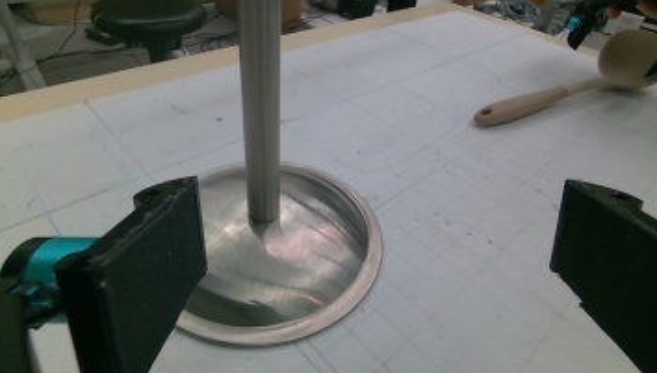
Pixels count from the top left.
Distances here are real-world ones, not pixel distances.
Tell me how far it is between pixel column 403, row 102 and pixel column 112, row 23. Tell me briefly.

Estimated: 39 inches.

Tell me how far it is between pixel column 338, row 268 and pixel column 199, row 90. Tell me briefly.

Estimated: 10 inches.

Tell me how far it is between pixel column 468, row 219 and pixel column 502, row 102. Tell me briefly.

Estimated: 7 inches.

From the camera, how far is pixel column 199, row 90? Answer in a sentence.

It's about 16 inches away.

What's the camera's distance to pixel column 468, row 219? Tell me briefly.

About 11 inches.

